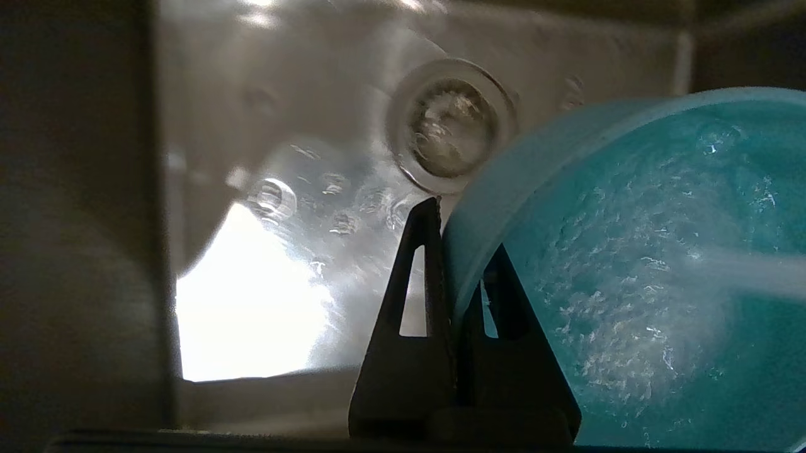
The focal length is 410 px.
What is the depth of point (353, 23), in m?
0.320
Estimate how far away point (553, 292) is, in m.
0.151
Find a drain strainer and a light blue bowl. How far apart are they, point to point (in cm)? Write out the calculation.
Drain strainer: pixel (451, 117), depth ≈ 35.6 cm
Light blue bowl: pixel (653, 181), depth ≈ 13.6 cm
Gap across the image ≈ 9.5 cm
Depth gap = 35.6 − 13.6 = 22.0 cm
Distance = √(gap across the image² + depth gap²) = √(9.5² + 22.0²) = 24.0 cm
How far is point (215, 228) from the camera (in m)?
0.320
